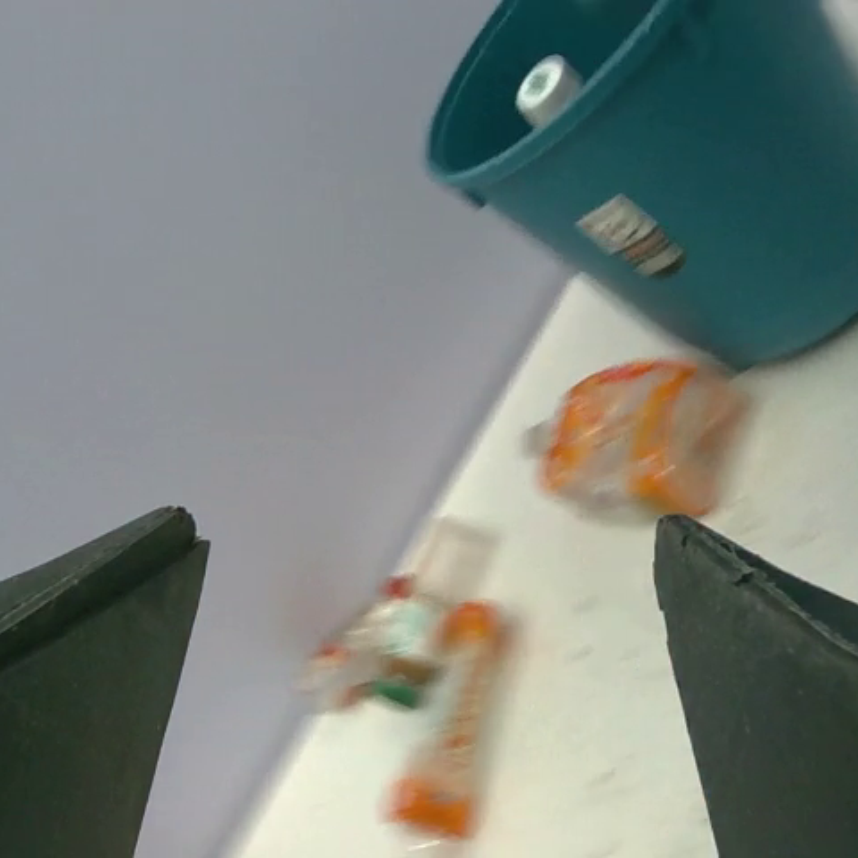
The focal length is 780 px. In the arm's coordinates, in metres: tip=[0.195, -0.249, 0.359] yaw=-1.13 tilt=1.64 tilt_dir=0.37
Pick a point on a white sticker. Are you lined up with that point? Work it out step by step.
White sticker: pixel (619, 227)
Spot straight below the gripper: right of the picture
Offset right in the picture ~ -0.008 m
Offset up in the picture ~ 0.307 m
Picture right, in the arm's axes = (cos(yaw), sin(yaw)) = (cos(-1.13), sin(-1.13)) = (0.427, -0.904)
Picture up, in the arm's axes = (-sin(yaw), cos(yaw)) = (0.904, 0.427)
Move = offset right * picture right + offset up * picture up = -0.008 * (0.427, -0.904) + 0.307 * (0.904, 0.427) = (0.274, 0.138) m
Goal = tip + move = (0.195, -0.249) + (0.274, 0.138) = (0.469, -0.111) m
Length of the move = sqrt(0.274**2 + 0.138**2) = 0.307 m
Lined up (within 0.02 m)? 0.307 >= 0.02, so no
